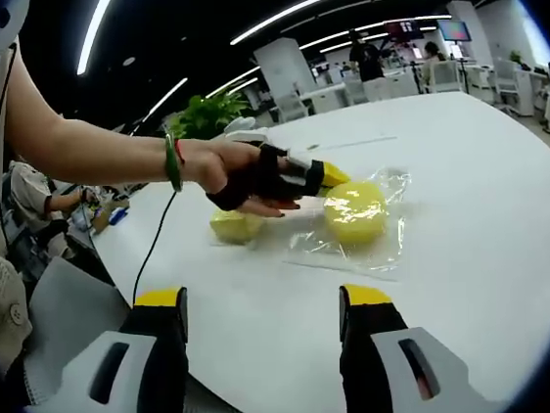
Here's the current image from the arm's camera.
<question>Pixel (367, 154) or pixel (303, 149): which one is nearer the camera?</question>
<answer>pixel (367, 154)</answer>
<question>How distant is pixel (438, 213) from pixel (423, 208)? In inches, please.</question>
<answer>1.0 inches</answer>
<question>Tell me if pixel (114, 244) is beyond 11 inches from the camera. (yes/no)</question>
<answer>yes</answer>
<question>What distance is pixel (438, 213) from the camera at? In inches, please.</question>
<answer>7.9 inches</answer>
<question>i need the depth for pixel (350, 212)
In inches, please.</question>
<answer>8.8 inches</answer>
<question>Between pixel (222, 189) and pixel (350, 212), how far is it? In inches, please.</question>
<answer>6.0 inches</answer>
<question>Tell me if pixel (222, 189) is beyond 14 inches from the camera. (yes/no)</question>
<answer>no</answer>
<question>Estimate the distance between the camera and pixel (423, 208). In inches, please.</question>
<answer>8.7 inches</answer>
